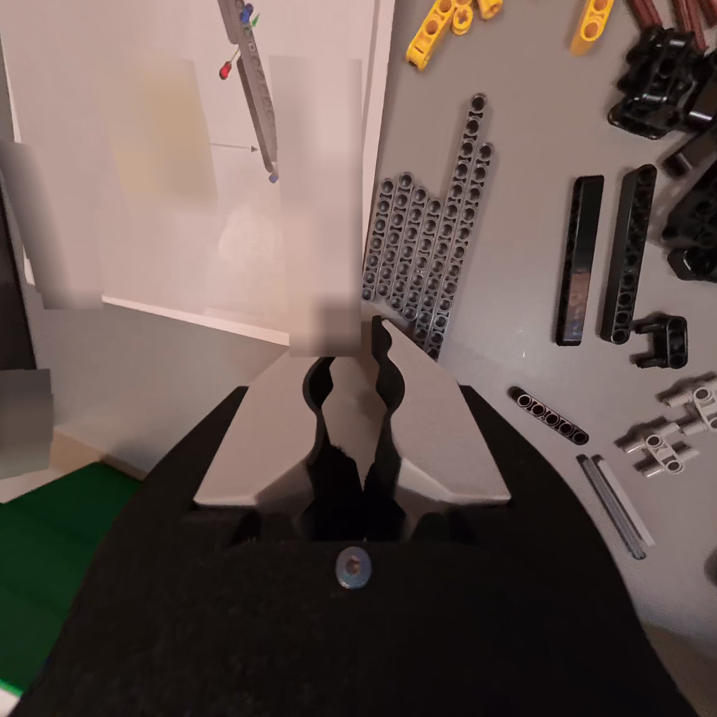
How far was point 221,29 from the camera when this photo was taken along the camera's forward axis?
13.3cm

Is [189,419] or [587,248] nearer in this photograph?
[587,248]

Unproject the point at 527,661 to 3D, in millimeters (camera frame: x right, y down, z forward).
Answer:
(23, 41, 41)

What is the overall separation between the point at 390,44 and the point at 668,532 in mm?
270

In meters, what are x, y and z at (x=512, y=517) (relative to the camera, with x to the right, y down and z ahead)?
(0.031, 0.032, 0.061)

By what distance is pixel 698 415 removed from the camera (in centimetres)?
14.0

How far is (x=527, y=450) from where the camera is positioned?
7.5 centimetres

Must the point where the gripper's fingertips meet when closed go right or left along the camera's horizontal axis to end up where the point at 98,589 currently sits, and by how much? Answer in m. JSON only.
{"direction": "left", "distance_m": 0.043}

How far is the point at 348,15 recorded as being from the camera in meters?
0.12

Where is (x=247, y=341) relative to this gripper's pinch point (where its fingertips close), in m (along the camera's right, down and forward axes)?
(-0.064, 0.005, 0.019)

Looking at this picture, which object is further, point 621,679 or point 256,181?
point 256,181

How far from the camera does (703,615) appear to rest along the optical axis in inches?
6.46

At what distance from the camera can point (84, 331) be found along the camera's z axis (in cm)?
18.8

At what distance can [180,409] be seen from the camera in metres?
0.19

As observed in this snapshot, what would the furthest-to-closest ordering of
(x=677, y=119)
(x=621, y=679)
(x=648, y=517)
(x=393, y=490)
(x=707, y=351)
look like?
(x=648, y=517) → (x=707, y=351) → (x=677, y=119) → (x=393, y=490) → (x=621, y=679)

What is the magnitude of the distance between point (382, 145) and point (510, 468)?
0.14 meters

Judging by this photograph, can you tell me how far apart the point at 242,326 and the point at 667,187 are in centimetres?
20.4

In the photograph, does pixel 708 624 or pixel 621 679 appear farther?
pixel 708 624

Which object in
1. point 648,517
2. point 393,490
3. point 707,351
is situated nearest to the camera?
point 393,490

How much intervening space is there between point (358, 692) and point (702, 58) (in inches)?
8.21

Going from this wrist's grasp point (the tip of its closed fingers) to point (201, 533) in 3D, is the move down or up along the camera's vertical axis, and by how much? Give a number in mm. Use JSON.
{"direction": "down", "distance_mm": 48}

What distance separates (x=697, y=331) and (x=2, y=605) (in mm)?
315

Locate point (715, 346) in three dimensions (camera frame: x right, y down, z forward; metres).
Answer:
(0.159, -0.005, 0.134)

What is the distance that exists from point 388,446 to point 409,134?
0.14m

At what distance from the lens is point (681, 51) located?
0.336 feet

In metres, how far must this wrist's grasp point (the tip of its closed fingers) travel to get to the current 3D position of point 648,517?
0.18

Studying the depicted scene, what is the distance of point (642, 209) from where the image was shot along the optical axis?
0.395 feet
